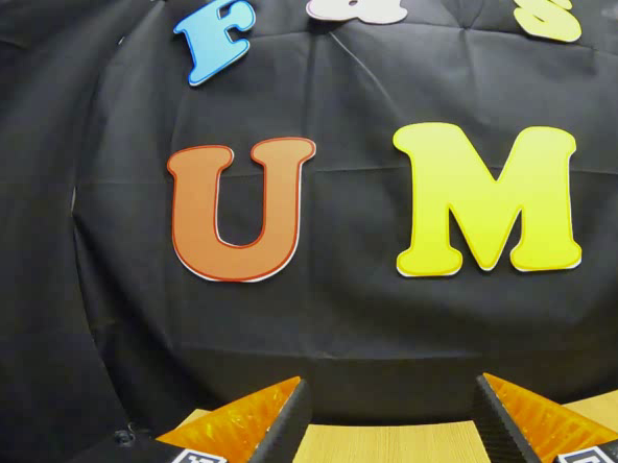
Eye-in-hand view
Input: distance camera pixel (143, 352)
(in metres) Format: JSON
Output: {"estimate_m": 0.664}
Input: Work out how far pixel (332, 313) is from pixel (143, 352). (in metres) Format: JSON
Output: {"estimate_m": 0.481}
Input: So is pixel (603, 445) further from the camera than 0.02 meters, would you say? Format: JSON
Output: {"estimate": true}
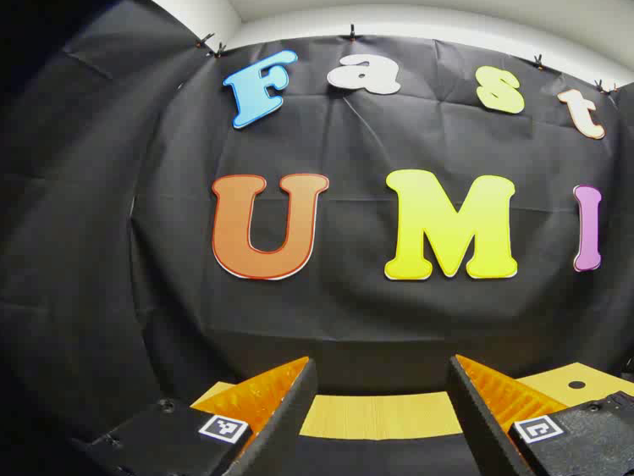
Input: distance camera the black cloth wall at (356, 307)
(in metres) Format: JSON
Output: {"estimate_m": 0.553}
Input: Work out how far pixel (212, 196) is from the black cloth wall at (356, 307). (in metres) Format: JSON
Output: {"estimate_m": 0.468}
Input: So is pixel (393, 358) further from the camera than 1.3 meters, would you say? Format: JSON
Output: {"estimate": false}
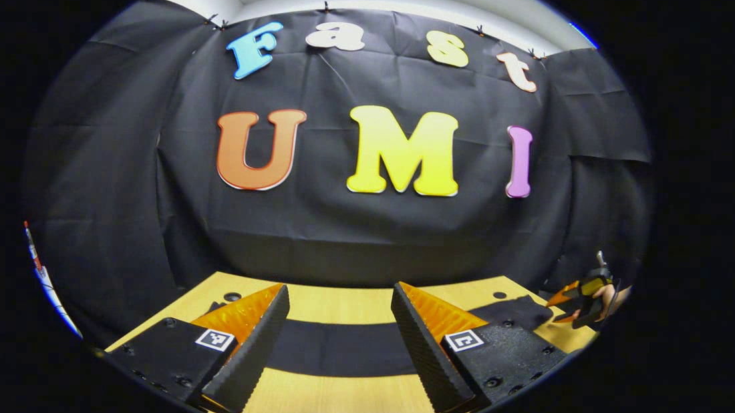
Input: distance camera pixel (359, 262)
(in metres) Format: JSON
Output: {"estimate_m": 0.623}
Input: Work out how far pixel (505, 169) is from the pale wood table at (347, 304). (in metres) Format: JSON
Output: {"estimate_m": 0.700}
Input: So is the pale wood table at (347, 304) further from the camera than 0.2 meters, would you say? Format: JSON
Output: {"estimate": true}
